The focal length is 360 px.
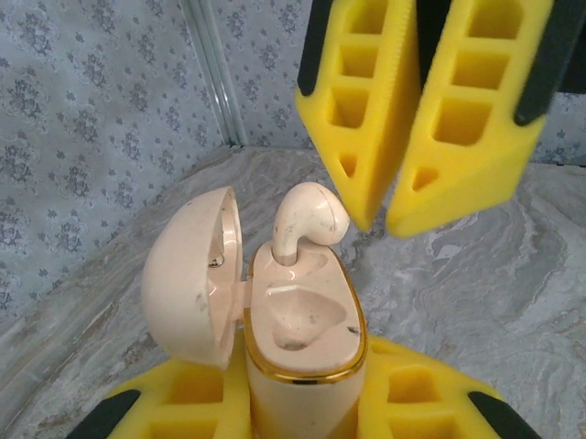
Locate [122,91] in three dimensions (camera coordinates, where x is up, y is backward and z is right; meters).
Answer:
(0.214, -0.592, -0.281)

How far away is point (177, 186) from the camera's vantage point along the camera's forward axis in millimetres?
681

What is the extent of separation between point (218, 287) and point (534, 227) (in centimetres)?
50.2

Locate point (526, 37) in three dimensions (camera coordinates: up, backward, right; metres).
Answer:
(0.034, -0.067, 0.044)

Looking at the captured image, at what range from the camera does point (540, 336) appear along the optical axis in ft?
1.11

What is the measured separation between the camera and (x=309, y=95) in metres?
0.08

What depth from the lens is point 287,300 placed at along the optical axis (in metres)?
0.07

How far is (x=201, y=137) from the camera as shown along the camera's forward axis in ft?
2.55

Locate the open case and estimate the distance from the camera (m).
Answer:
[307, 337], 0.067 m

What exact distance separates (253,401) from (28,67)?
1.887ft

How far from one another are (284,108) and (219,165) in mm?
187

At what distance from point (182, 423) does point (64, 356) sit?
444 mm

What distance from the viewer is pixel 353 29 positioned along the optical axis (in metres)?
0.08

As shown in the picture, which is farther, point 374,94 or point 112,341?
point 112,341

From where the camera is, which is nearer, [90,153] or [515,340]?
[515,340]

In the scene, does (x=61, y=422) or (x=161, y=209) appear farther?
(x=161, y=209)

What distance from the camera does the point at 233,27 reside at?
2.292 feet

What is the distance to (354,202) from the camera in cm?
7.5
